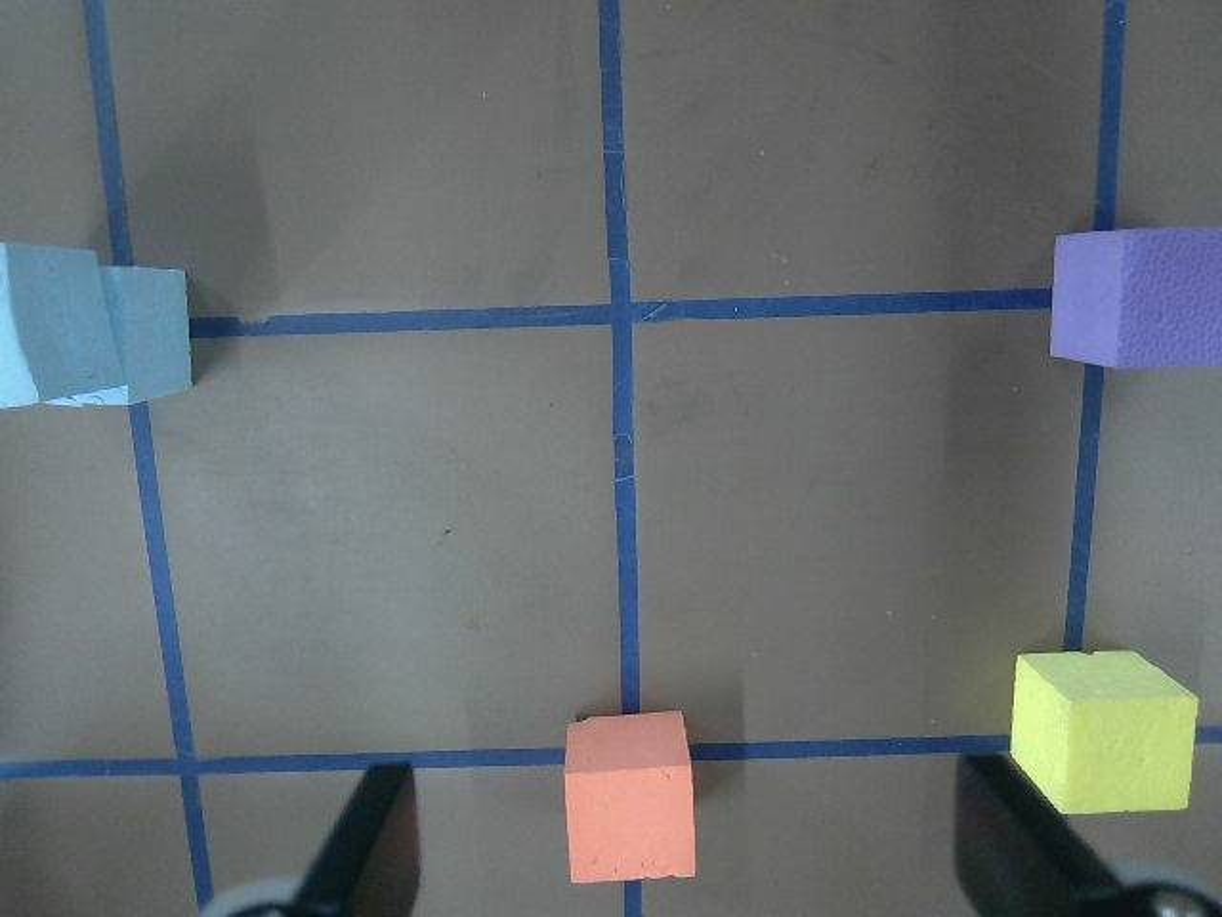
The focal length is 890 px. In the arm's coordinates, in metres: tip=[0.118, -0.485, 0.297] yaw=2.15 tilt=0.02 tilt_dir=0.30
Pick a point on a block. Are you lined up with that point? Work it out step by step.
Block: at (631, 803)
Going straight down, the gripper lands at: (642, 497)
Offset right in the picture ≈ -0.008 m
Offset up in the picture ≈ -0.139 m
Picture right, in the arm's axes = (cos(yaw), sin(yaw)) = (cos(2.15), sin(2.15)) = (-0.547, 0.837)
Picture up, in the arm's axes = (-sin(yaw), cos(yaw)) = (-0.837, -0.547)
Move = offset right · picture right + offset up · picture up = -0.008 · (-0.547, 0.837) + (-0.139) · (-0.837, -0.547) = (0.121, 0.069) m
New position = tip + move = (0.118, -0.485) + (0.121, 0.069) = (0.239, -0.416) m
Length of the move = √(0.121² + 0.069²) = 0.139 m
Lined up (within 0.02 m)? 0.139 ≥ 0.02, so no
